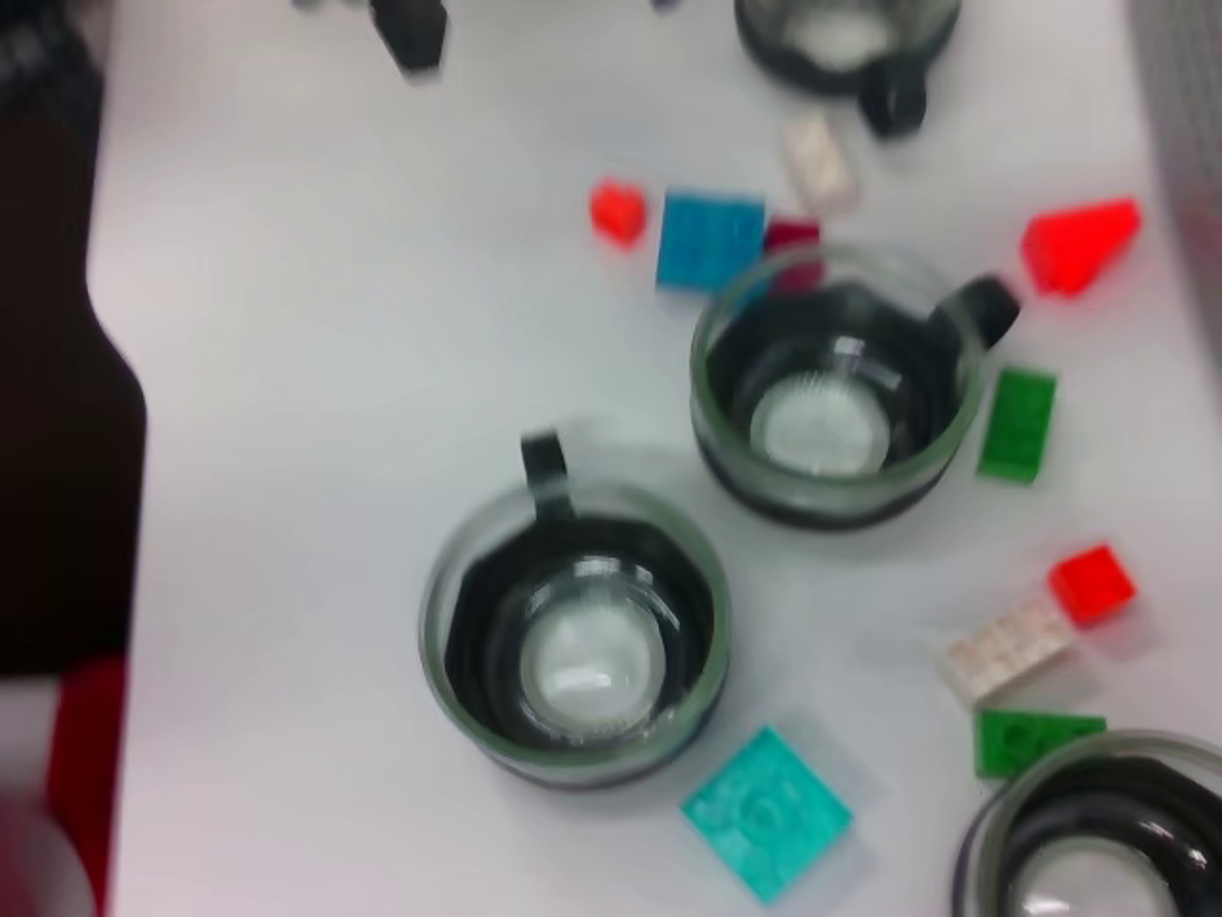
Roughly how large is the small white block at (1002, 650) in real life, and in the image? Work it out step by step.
Real size ≈ 3.7 cm
Edge pixels: (949, 683), (1060, 615)
Size in pixels = √((1060 − 949)² + (683 − 615)²) = 130 px
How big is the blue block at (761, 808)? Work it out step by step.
Real size ≈ 3.3 cm
Edge pixels: (722, 768), (813, 863)
Size in pixels = √((813 − 722)² + (863 − 768)²) = 132 px
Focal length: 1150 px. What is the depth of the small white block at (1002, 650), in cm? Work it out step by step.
Depth = focal length × real size ÷ size in pixels = 1150 × 3.7 ÷ 130 = 32.7 cm
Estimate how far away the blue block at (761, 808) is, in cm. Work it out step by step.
Depth = focal length × real size ÷ size in pixels = 1150 × 3.3 ÷ 132 = 28.8 cm
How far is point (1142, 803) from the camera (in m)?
0.28
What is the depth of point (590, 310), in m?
0.39
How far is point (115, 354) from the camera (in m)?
0.40
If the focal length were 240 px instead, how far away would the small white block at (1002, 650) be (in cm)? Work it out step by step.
Depth = focal length × real size ÷ size in pixels = 240 × 3.7 ÷ 130 = 6.8 cm
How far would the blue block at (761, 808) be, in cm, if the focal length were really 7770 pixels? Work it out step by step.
Depth = focal length × real size ÷ size in pixels = 7770 × 3.3 ÷ 132 = 194.2 cm
